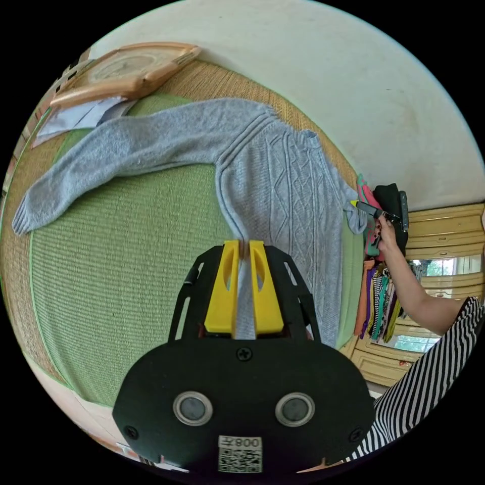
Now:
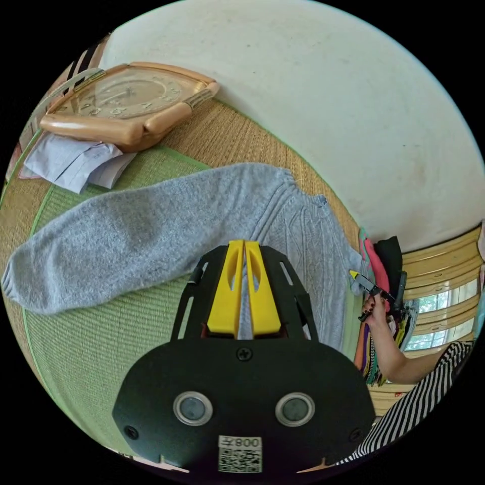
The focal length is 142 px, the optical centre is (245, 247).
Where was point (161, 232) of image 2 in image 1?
[158, 140]
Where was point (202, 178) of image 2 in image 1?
[189, 108]
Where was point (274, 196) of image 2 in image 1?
[255, 121]
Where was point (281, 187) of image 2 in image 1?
[262, 115]
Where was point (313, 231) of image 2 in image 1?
[298, 155]
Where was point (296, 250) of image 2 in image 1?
[278, 164]
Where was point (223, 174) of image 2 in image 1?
[207, 105]
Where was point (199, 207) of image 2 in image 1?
[187, 125]
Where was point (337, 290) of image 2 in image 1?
[330, 217]
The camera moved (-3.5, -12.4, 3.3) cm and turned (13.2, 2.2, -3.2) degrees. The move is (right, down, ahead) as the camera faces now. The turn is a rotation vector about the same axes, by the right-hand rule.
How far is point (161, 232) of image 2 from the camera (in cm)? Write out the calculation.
Match in image 1: (158, 140)
Lens distortion: too large to triangulate
Estimated depth ~ 16.6 cm
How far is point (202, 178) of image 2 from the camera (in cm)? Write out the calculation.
Match in image 1: (189, 108)
Lens distortion: too large to triangulate
Estimated depth ~ 20.7 cm
